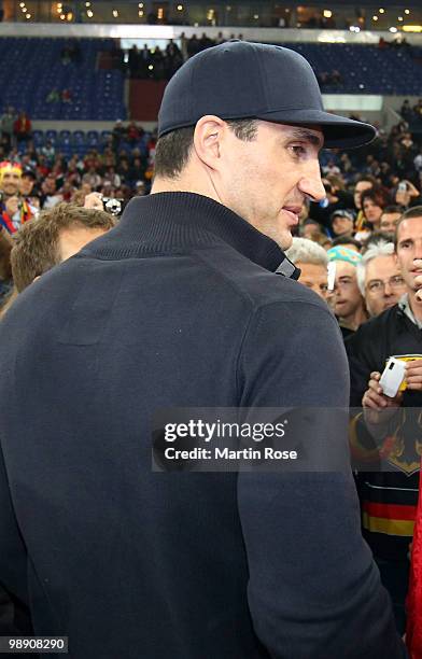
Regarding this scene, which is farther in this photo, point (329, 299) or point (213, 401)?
point (329, 299)

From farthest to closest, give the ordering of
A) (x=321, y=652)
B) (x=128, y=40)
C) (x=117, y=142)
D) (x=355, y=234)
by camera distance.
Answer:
(x=128, y=40), (x=117, y=142), (x=355, y=234), (x=321, y=652)

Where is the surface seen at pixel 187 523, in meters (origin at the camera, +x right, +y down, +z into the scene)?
(-0.03, 0.22, 0.88)

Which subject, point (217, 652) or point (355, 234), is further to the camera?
point (355, 234)

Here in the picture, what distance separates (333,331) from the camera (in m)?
0.85

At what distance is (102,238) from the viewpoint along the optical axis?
40.7 inches

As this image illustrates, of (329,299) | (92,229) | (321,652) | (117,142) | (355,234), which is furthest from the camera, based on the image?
(117,142)

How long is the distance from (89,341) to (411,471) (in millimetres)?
1356

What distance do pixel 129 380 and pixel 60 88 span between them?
21853mm

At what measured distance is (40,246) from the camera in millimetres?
1810

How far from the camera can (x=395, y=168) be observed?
14352 millimetres

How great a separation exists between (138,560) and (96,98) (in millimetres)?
21054

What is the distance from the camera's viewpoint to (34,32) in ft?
79.9

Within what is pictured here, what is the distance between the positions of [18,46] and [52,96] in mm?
4438

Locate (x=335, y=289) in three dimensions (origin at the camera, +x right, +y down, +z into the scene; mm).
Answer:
(468, -152, 2992)

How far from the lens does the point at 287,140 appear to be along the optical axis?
103 centimetres

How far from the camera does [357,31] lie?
2512 cm

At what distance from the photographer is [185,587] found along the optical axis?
911mm

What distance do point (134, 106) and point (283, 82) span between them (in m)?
20.9

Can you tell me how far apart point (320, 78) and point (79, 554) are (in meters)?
21.7

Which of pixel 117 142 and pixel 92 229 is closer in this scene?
pixel 92 229

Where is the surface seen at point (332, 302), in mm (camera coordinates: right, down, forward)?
(440, -100, 2885)

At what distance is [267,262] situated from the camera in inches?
39.5
